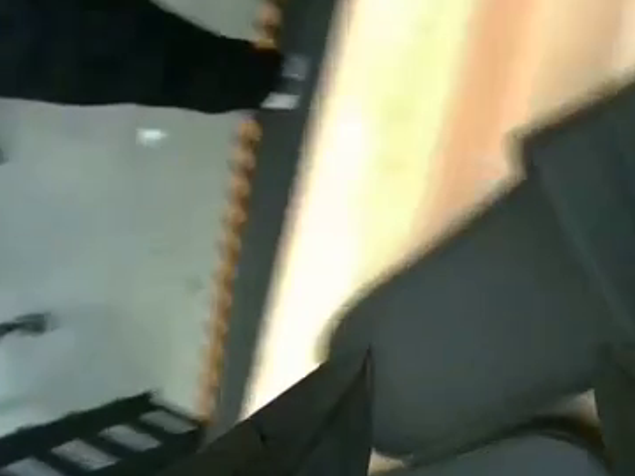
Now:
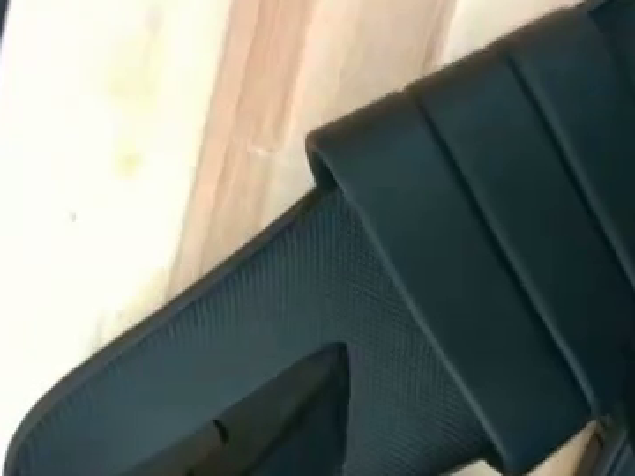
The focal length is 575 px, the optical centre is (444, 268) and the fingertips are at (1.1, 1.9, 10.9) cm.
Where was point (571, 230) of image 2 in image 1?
out of view
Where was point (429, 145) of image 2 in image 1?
[602, 146]
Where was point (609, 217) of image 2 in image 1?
out of view
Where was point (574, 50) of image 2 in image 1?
out of view
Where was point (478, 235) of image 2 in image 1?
[632, 214]
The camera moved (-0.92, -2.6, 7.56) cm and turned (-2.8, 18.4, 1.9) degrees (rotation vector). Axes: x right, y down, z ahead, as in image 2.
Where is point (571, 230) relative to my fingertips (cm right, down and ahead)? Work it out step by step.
In image 1: out of view, so can't triangulate
Depth ≈ 13.8 cm
Right of the camera = (x − centre x) × depth ÷ focal length = (571 − 444) × 13.8 ÷ 575 = 3.0 cm
Down from the camera = (y − centre y) × depth ÷ focal length = (230 − 268) × 13.8 ÷ 575 = -0.9 cm
Offset = (right, down, depth) − fingertips = (3.0, -0.9, 13.8) − (1.1, 1.9, 10.9) = (1.9, -2.8, 2.9) cm
Between the fingers? no
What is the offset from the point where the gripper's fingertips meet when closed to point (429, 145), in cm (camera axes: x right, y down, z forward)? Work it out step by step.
In image 1: (602, 146)
Lens distortion: small
With the camera's turn undone = (602, 146) rotated by (2.8, -18.4, -1.9) degrees = (410, 119)
Shift in y = 119 − 145 = -26 px
Pixels from centre = 119 − 268 = -149 px
Depth = (focal length × move down − pixels from centre × move ahead) ÷ shift = (575 × (-2.6) − (-149) × 7.56) ÷ (-26) = (-1495 − (-1126.44)) ÷ (-26) = -368.56 ÷ (-26) = 14.2 cm
Right of the camera = (x − centre x) × depth ÷ focal length = (429 − 444) × 14.2 ÷ 575 = -0.4 cm
Down from the camera = (y − centre y) × depth ÷ focal length = (145 − 268) × 14.2 ÷ 575 = -3.0 cm
Offset = (right, down, depth) − fingertips = (-0.4, -3.0, 14.2) − (1.1, 1.9, 10.9) = (-1.5, -4.9, 3.3) cm
Between the fingers? no
